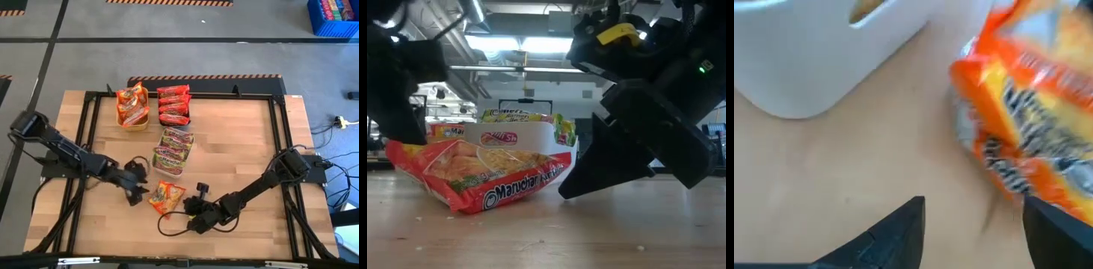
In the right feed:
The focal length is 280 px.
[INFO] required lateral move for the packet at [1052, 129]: right
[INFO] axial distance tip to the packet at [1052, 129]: 3.8 cm
